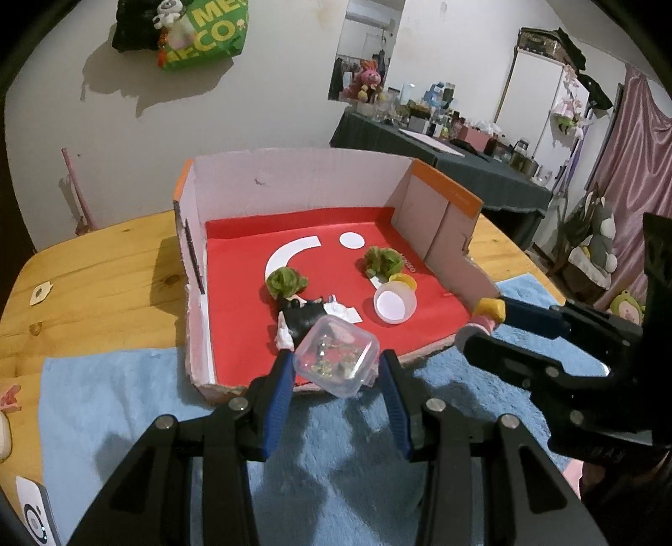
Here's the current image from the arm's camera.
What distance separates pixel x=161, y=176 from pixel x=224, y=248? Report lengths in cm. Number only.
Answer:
101.1
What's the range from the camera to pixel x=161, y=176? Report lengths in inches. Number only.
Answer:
34.5
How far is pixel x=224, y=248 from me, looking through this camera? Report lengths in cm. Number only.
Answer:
27.1
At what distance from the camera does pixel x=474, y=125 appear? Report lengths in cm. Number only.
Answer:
110.8
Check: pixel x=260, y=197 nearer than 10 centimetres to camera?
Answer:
Nope.
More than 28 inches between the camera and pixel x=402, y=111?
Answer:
Yep.
